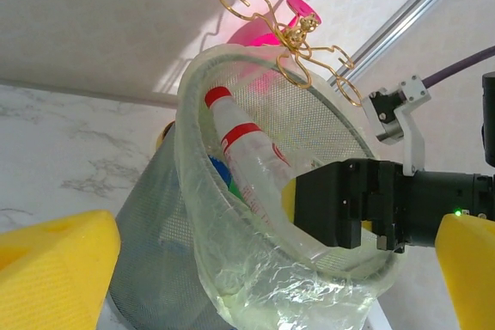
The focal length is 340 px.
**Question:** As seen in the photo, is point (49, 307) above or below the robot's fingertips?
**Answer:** Point (49, 307) appears below the robot's fingertips in the photo.

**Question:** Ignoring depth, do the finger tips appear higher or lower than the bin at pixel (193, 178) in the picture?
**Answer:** In the picture, the finger tips appear lower than the bin at pixel (193, 178).

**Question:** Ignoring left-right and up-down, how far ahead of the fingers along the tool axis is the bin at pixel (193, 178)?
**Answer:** About 12.4 cm.

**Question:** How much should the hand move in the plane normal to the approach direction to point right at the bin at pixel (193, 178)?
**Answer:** Shift 6.1 cm left and 8.1 cm down.

